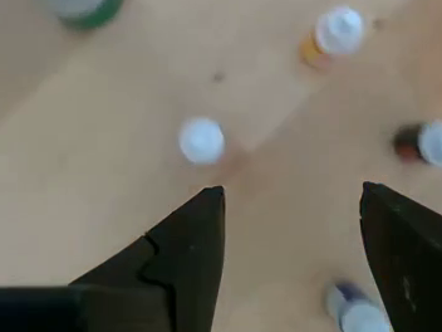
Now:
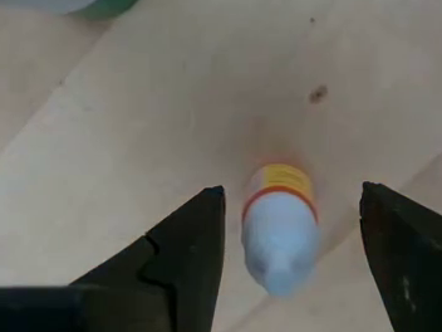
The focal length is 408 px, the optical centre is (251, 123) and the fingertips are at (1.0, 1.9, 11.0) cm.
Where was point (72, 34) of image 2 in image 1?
[65, 39]
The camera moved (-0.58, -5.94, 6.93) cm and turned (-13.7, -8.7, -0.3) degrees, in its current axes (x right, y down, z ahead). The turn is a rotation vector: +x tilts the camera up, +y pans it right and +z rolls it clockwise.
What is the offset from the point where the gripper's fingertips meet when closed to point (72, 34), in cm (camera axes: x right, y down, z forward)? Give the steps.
Same point in image 1: (65, 39)
Lens distortion: small
Without the rotation = (65, 39) rotated by (13.7, 8.7, 0.3) degrees = (125, -63)
Shift in y = -63 - 34 = -97 px
Pixels from centre = -63 - 123 = -186 px
Depth = (focal length × move down - pixels from centre × move ahead) / shift = (408 × (-5.94) - (-186) × 6.93) / (-97) = (-2423.52 - (-1288.98)) / (-97) = -1134.54 / (-97) = 11.7 cm
Right of the camera = (x - centre x) × depth / focal length = (72 - 251) × 11.7 / 408 = -5.1 cm
Down from the camera = (y - centre y) × depth / focal length = (34 - 123) × 11.7 / 408 = -2.6 cm
Offset = (right, down, depth) - fingertips = (-5.1, -2.6, 11.7) - (1.0, 1.9, 11.0) = (-6.1, -4.5, 0.7) cm
Between the fingers? no
